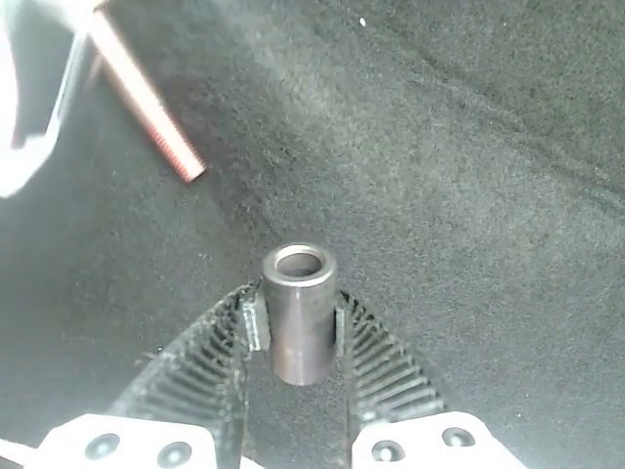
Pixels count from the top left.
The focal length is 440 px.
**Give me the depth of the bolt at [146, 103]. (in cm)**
17.8 centimetres.

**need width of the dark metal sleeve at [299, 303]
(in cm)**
1.8 centimetres.

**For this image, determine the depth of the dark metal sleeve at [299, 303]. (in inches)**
4.5 inches.

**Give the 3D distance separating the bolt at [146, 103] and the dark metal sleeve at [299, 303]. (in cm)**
11.5 centimetres.

